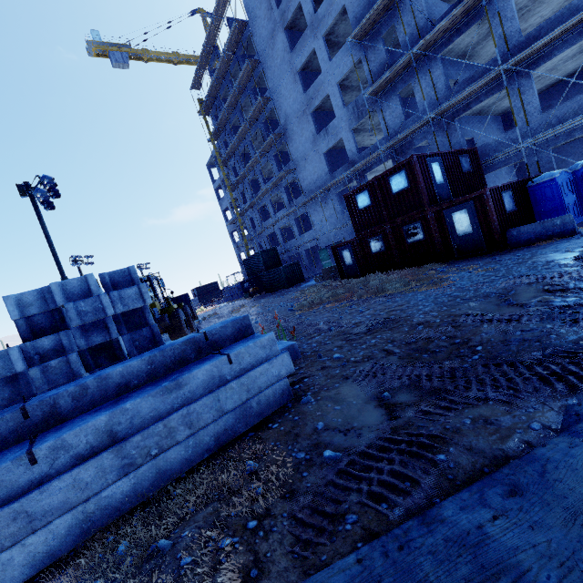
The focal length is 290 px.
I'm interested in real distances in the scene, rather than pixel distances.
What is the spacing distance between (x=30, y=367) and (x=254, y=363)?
10.8ft

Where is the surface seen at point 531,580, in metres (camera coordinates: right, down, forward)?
(1.31, 1.58, 1.59)

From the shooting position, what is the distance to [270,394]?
182 inches

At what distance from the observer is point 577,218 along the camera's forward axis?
488 inches

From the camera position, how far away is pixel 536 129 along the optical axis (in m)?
15.7

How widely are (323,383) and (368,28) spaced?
25.9 meters

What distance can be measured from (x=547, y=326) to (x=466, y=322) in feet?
4.32

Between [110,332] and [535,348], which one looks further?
[110,332]

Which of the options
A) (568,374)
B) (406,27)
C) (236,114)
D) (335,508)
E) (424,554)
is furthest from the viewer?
(236,114)

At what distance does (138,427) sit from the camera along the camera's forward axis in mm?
3578

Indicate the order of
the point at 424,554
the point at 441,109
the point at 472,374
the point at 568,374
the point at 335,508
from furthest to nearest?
the point at 441,109 > the point at 472,374 > the point at 568,374 > the point at 335,508 > the point at 424,554

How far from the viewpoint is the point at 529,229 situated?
1111cm

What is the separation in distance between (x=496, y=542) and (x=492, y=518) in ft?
0.55

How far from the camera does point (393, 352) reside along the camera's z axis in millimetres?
5500

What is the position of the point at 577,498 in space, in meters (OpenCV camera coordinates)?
(1.89, 1.36, 1.92)

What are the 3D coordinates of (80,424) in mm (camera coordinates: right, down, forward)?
(-2392, 1514, 3307)

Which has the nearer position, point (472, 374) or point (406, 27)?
point (472, 374)

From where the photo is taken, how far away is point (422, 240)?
14.3 meters

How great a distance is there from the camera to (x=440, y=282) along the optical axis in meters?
9.54

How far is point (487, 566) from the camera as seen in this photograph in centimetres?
172

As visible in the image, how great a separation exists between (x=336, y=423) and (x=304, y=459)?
645mm

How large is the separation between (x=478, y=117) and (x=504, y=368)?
2470cm

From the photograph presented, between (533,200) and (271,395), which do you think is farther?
(533,200)
